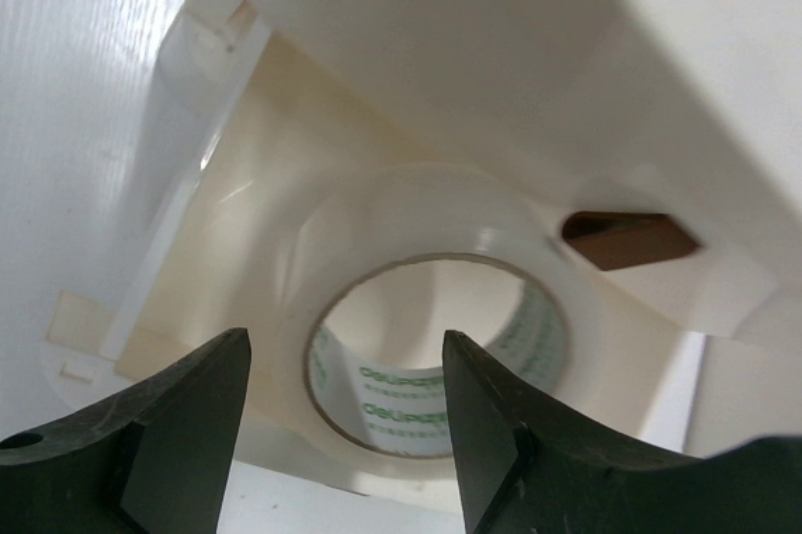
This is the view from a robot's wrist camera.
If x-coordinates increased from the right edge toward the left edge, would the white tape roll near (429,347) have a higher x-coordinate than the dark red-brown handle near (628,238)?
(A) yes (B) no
(A)

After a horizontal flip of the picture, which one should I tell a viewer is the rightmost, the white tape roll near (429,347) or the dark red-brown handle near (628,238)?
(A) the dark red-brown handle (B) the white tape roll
(B)

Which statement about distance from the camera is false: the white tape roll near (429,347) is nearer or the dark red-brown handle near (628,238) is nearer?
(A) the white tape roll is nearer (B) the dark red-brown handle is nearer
(A)

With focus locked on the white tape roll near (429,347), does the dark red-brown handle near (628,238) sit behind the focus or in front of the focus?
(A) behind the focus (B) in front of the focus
(B)

